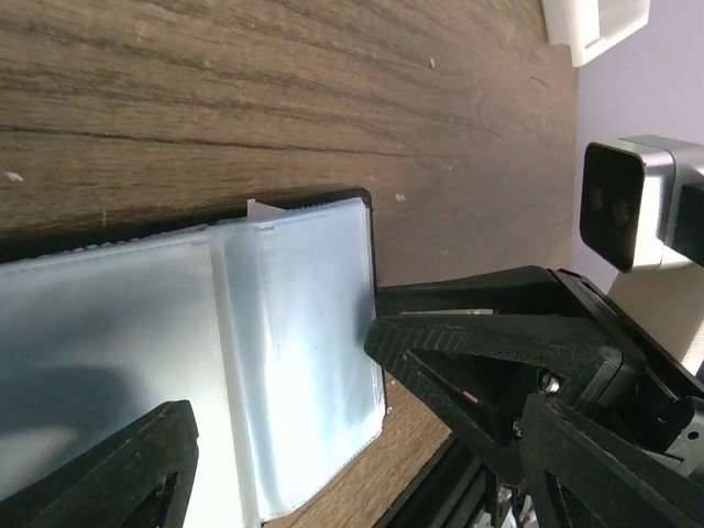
Is my end effector aligned on the card holder at pixel x=240, y=318 inside 14mm?
no

How much further along its pointing direction must the tool tip go to reach the level of the card holder at pixel x=240, y=318?
32mm

